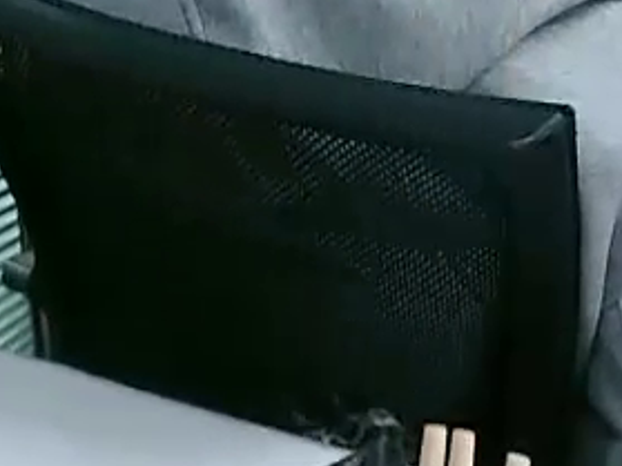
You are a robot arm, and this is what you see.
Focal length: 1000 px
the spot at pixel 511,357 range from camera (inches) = 21.0
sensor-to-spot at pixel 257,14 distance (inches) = 19.2
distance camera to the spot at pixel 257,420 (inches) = 24.9
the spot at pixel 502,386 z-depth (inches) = 22.0
